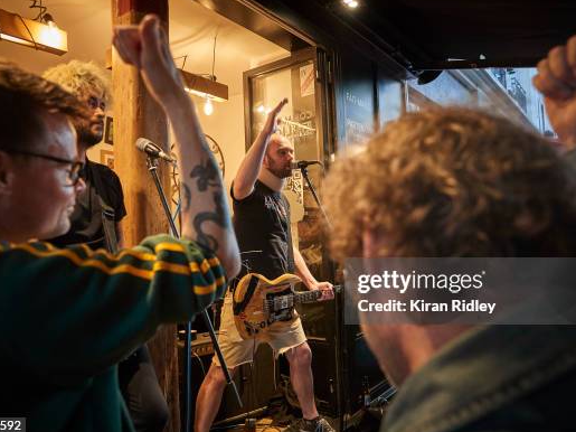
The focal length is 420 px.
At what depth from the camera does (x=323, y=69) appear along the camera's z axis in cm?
341

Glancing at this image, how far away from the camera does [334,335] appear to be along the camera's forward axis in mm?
3295

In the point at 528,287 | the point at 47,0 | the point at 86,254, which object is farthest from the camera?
the point at 47,0

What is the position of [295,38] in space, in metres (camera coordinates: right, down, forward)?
(0.06, -1.46, 3.42)

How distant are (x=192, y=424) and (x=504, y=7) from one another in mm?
3458

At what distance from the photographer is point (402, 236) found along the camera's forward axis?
0.52 meters

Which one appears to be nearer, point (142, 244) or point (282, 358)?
point (142, 244)

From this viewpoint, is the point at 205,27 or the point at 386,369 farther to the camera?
the point at 205,27

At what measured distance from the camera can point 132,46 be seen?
799 mm

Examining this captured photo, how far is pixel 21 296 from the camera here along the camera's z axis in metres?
0.60

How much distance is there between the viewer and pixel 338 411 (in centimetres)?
322

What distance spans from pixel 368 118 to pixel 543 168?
3.55 metres

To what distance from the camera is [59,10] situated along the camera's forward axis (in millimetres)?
3290

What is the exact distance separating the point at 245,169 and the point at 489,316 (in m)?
2.12

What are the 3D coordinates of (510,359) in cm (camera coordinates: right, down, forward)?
(21, 14, 41)

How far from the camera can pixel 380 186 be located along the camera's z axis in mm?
539

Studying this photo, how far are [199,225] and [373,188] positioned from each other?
1.39ft

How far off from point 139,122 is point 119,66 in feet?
1.12

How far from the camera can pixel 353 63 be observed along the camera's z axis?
3697 millimetres

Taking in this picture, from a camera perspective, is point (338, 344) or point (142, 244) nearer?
point (142, 244)

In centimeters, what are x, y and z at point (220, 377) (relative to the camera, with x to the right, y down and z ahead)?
(-40, 97, 251)

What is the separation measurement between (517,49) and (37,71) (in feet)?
14.2

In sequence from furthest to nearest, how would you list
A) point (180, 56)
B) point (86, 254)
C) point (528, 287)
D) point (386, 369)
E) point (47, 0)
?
point (180, 56) → point (47, 0) → point (86, 254) → point (386, 369) → point (528, 287)
